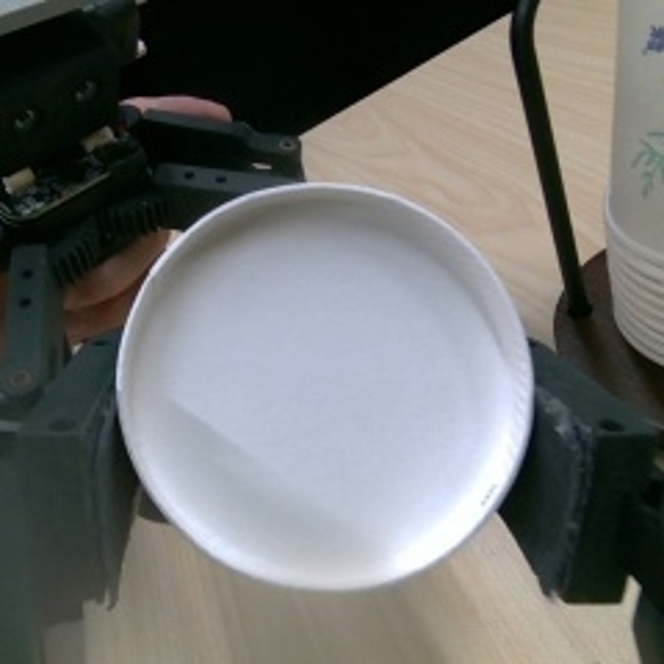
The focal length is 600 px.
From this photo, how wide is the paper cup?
2.1 inches

